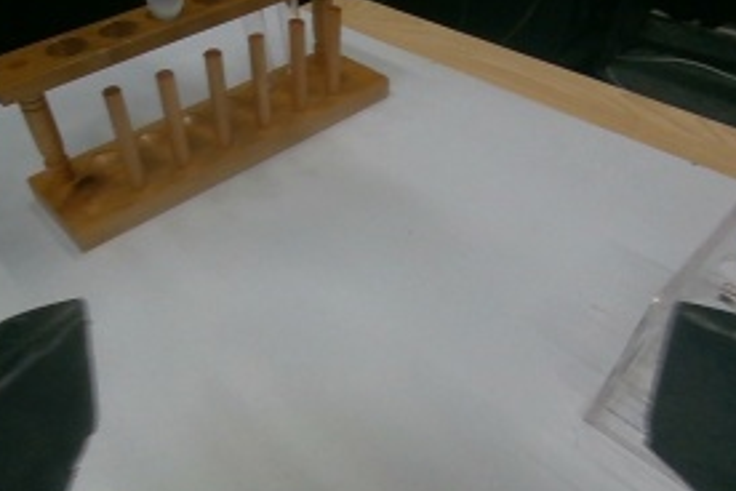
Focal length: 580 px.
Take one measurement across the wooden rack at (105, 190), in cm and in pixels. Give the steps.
True size ≈ 20.8 cm
Edge pixels: (42, 152), (335, 5)
Apparent size = √((335 − 42)² + (152 − 5)²) = 328 px
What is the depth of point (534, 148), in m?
0.37
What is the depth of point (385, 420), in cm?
24.0
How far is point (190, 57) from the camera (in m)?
0.47
